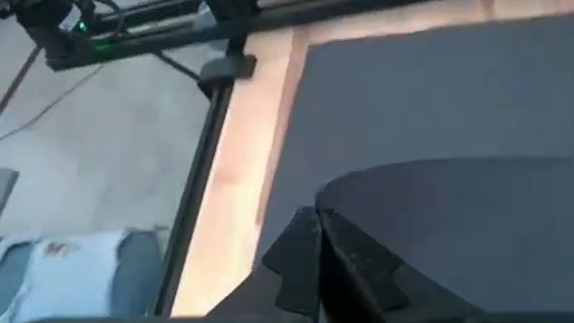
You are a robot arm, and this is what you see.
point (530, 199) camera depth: 22.7 cm
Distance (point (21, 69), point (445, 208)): 215.5 cm
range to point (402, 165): 26.0 cm
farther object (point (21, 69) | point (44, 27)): Point (21, 69)
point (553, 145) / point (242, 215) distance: 19.6 cm
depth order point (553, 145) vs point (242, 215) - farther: Point (242, 215)
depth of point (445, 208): 23.5 cm
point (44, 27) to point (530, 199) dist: 48.5 cm
